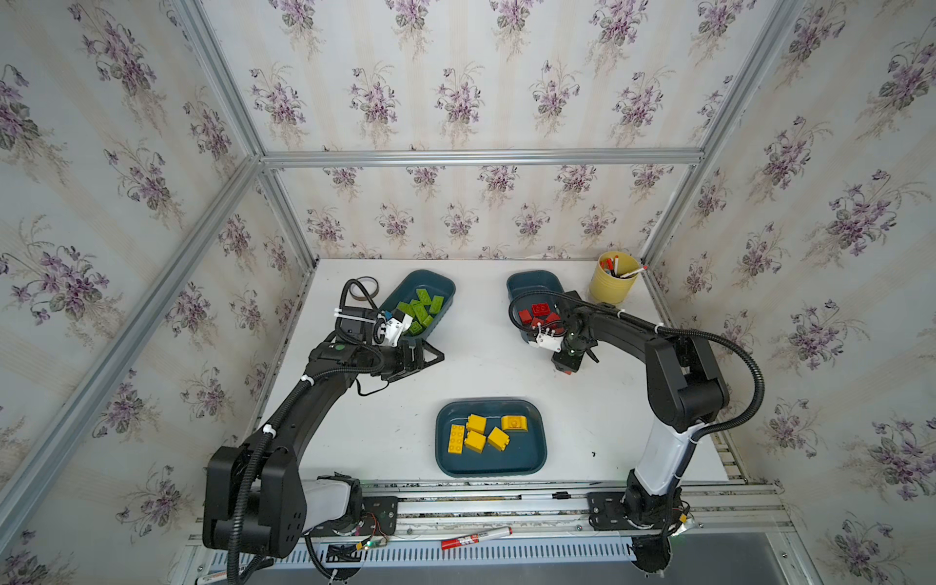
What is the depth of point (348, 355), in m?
0.589
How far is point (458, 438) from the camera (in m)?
0.839
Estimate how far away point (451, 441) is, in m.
0.834
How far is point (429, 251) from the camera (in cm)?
125.5
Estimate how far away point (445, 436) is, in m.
0.844
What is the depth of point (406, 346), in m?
0.723
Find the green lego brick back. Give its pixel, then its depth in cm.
(422, 294), 112.2 cm
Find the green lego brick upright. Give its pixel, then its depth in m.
(435, 306), 1.095 m
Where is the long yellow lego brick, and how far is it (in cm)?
(457, 433), 84.7 cm
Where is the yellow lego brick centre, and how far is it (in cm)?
(476, 422), 85.1 cm
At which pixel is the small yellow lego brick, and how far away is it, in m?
(475, 441), 0.822 m
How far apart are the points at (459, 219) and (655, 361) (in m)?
0.792
